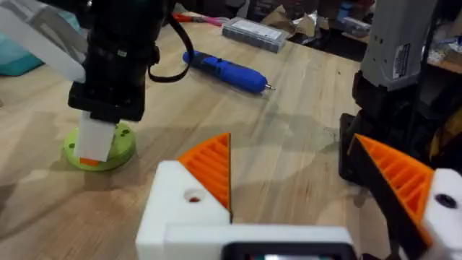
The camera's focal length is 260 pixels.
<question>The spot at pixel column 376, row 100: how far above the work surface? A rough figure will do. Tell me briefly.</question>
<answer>It's 12 cm up.</answer>
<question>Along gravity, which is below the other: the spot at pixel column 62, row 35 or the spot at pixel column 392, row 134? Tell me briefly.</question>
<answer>It's the spot at pixel column 392, row 134.</answer>
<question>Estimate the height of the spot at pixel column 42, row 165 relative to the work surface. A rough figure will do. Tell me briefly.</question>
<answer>Its height is 0 cm.</answer>
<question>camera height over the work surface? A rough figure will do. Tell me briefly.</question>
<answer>The camera is at 28 cm.</answer>
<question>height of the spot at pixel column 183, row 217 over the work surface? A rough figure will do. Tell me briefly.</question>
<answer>Its height is 21 cm.</answer>
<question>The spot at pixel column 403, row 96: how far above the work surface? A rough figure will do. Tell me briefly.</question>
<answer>Its height is 14 cm.</answer>
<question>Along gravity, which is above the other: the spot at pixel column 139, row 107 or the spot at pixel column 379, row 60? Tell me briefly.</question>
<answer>It's the spot at pixel column 379, row 60.</answer>
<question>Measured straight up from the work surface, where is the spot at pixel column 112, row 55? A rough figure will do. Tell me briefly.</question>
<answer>Its height is 17 cm.</answer>
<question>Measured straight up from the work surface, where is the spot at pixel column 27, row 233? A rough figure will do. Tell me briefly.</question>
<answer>It's 0 cm up.</answer>
